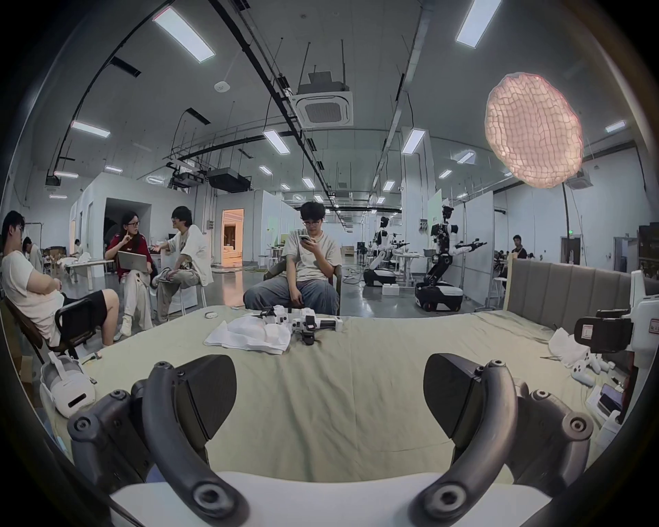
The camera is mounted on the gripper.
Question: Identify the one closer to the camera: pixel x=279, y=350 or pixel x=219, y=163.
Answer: pixel x=279, y=350

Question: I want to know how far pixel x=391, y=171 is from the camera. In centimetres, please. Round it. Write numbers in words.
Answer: six hundred sixty-four centimetres

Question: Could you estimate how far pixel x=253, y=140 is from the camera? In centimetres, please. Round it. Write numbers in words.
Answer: four hundred eighteen centimetres

